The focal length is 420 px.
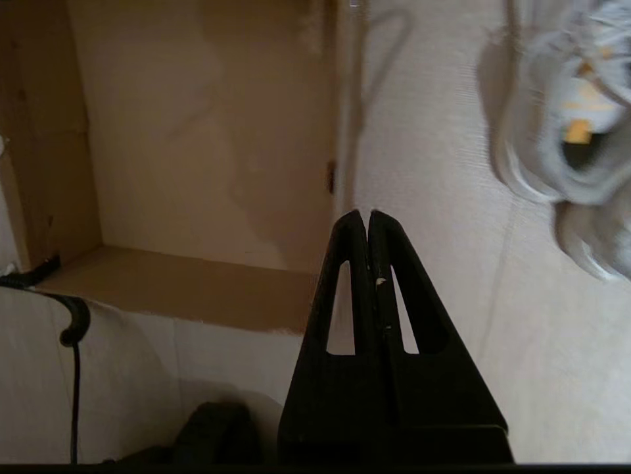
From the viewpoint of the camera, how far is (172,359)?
621mm

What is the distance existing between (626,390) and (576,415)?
0.221ft

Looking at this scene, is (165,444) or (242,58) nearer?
(242,58)

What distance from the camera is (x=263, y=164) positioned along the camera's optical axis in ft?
1.590

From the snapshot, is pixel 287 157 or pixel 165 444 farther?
pixel 165 444

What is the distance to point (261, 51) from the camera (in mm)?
439

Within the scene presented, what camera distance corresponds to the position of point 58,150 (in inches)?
18.87

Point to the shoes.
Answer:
(591, 131)

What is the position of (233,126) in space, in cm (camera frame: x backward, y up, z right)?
(-47.4, 12.3, -9.0)

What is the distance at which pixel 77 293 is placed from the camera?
0.454m

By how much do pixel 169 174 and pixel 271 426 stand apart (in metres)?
0.387

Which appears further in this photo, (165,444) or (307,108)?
(165,444)

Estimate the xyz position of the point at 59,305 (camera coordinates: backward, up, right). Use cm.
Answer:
(-62.4, -10.0, -37.1)

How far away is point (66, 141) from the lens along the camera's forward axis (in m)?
0.487

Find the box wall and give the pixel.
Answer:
(330, 184)

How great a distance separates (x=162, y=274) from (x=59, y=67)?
0.817ft

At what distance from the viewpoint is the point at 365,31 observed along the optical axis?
415 millimetres

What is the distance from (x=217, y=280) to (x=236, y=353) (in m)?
0.149

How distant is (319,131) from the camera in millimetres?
458
